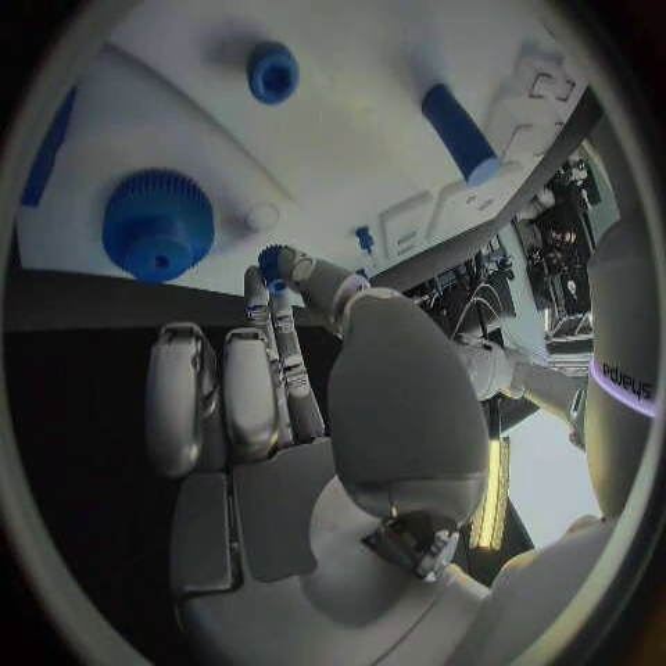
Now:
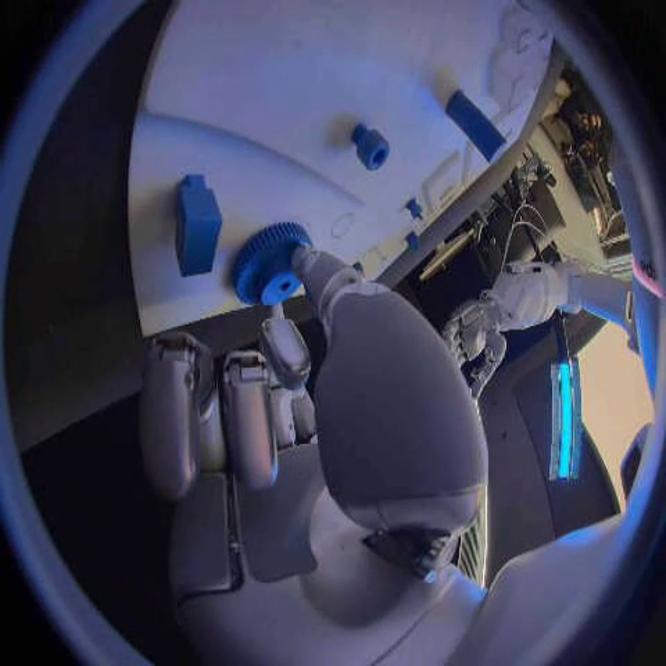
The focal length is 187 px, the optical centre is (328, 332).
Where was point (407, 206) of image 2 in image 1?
[356, 232]
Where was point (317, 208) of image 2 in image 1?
[222, 177]
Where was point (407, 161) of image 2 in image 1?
[361, 168]
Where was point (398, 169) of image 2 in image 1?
[348, 175]
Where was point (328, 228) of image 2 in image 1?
[240, 213]
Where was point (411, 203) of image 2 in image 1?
[362, 230]
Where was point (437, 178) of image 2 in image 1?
[398, 213]
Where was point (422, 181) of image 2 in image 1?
[379, 210]
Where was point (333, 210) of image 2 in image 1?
[248, 189]
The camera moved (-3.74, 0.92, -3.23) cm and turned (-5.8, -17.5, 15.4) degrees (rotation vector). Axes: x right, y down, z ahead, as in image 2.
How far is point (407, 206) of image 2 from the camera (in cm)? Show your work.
Same point in image 1: (356, 232)
Lens distortion: too large to triangulate
Depth by eye ≈ 18.2 cm
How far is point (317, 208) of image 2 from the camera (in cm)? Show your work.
Same point in image 1: (222, 177)
Lens distortion: too large to triangulate
Depth by eye ≈ 11.3 cm
